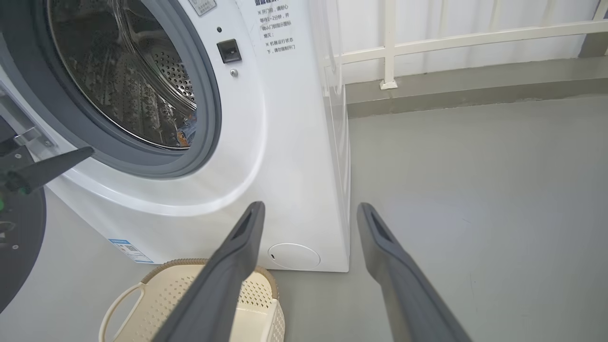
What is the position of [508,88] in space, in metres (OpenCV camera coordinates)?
(0.746, -0.300, 0.825)

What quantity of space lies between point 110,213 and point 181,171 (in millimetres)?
233

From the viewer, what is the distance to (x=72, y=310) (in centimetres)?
55.4

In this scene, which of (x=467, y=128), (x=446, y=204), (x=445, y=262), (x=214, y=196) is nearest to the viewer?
(x=214, y=196)

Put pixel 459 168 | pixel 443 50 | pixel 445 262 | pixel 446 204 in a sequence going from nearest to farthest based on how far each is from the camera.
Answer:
pixel 445 262 < pixel 446 204 < pixel 459 168 < pixel 443 50

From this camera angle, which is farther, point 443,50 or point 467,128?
point 443,50

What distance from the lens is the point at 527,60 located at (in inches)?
36.91

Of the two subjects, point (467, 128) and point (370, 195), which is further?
point (467, 128)

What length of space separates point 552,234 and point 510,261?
0.12m

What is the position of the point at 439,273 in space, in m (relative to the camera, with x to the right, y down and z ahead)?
(0.264, 0.206, 0.453)

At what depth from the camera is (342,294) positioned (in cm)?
46.6

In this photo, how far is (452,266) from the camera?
45.7 centimetres

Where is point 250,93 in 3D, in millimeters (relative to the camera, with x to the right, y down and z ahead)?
(-65, -90, 273)

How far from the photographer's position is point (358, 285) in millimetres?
470

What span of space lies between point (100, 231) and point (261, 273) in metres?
0.42

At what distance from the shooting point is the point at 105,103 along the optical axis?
1.427 feet

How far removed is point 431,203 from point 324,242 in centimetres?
33.3

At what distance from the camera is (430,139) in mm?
783

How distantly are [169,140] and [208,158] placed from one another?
220mm

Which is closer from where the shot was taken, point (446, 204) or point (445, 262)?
point (445, 262)

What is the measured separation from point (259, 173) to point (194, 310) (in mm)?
281

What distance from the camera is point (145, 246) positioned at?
1.746ft

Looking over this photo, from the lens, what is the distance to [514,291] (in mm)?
395
